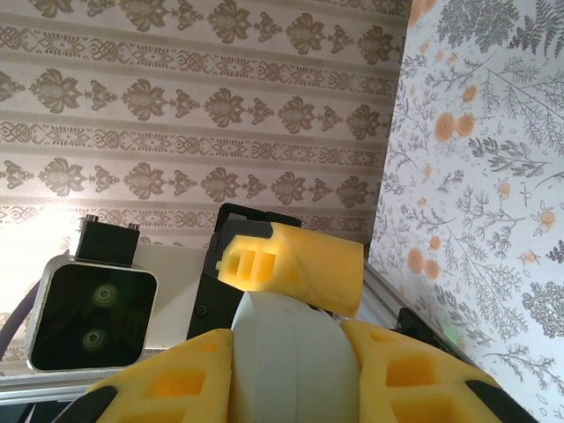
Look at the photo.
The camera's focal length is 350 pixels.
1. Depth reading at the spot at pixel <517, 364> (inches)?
14.1 inches
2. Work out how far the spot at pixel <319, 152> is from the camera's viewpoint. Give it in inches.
26.9 inches
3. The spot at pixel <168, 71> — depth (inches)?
23.0 inches
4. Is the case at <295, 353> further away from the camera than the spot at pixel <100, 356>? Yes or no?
no
